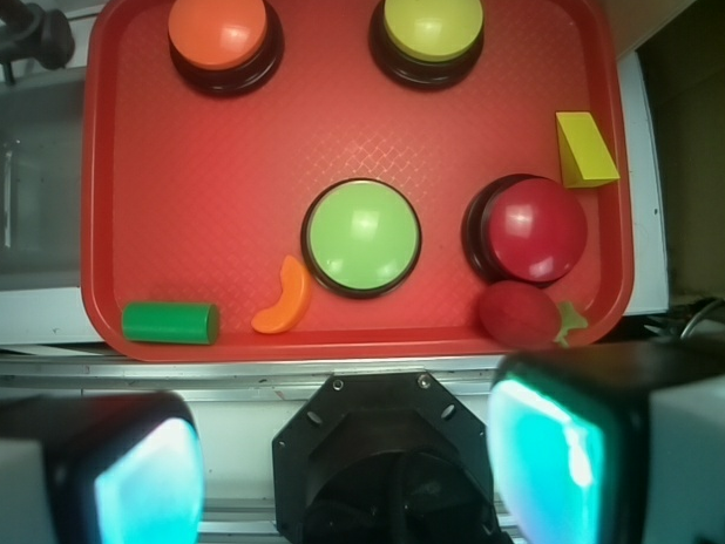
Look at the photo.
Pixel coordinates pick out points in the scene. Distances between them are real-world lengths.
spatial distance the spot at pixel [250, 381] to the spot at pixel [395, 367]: 0.11 metres
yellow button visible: true
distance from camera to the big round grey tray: not found
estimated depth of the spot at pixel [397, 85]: 0.30 metres
